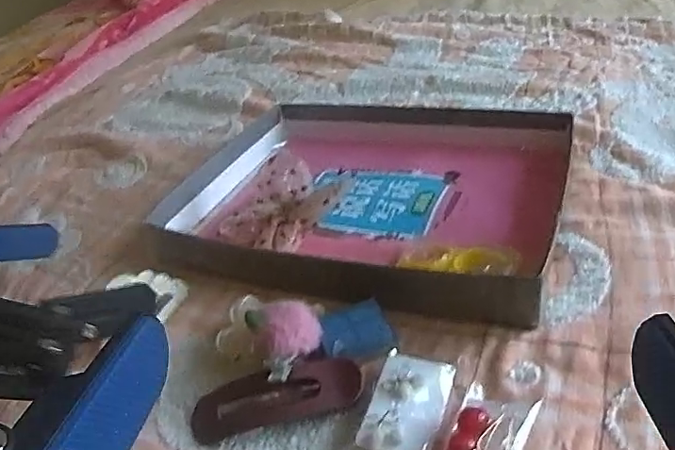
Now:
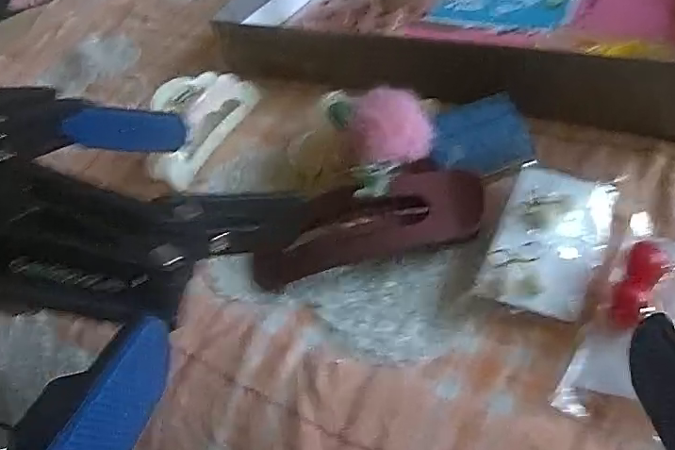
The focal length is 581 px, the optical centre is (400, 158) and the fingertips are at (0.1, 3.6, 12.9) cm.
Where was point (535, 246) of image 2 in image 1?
[396, 411]
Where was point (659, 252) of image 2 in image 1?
[483, 412]
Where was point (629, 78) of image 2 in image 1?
[467, 285]
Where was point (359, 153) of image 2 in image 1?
[268, 349]
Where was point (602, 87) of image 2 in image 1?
[448, 291]
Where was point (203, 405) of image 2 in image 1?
out of view
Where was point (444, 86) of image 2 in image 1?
[329, 291]
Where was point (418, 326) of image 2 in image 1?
out of view
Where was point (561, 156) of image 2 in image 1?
[418, 343]
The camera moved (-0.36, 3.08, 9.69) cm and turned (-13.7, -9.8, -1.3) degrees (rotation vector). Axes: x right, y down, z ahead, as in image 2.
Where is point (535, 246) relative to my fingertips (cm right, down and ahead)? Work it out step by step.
Match in image 1: (396, 411)
Lens distortion: too large to triangulate
Depth ≈ 21.4 cm
Right of the camera = (x - centre x) * depth / focal length = (535 - 400) * 21.4 / 581 = 5.0 cm
Down from the camera = (y - centre y) * depth / focal length = (246 - 158) * 21.4 / 581 = 3.2 cm
Offset = (right, down, depth) - fingertips = (5.0, 3.2, 21.4) - (0.1, 3.6, 12.9) = (4.9, -0.4, 8.5) cm
Between the fingers? no
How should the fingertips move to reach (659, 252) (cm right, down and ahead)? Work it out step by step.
Match in image 1: (483, 412)
Lens distortion: too large to triangulate
Depth ≈ 19.1 cm
Right of the camera ≈ 9.3 cm
Down from the camera ≈ 3.3 cm
Offset = (right, down, depth) - fingertips = (9.3, 3.3, 19.1) - (0.1, 3.6, 12.9) = (9.2, -0.3, 6.2) cm
Between the fingers? no
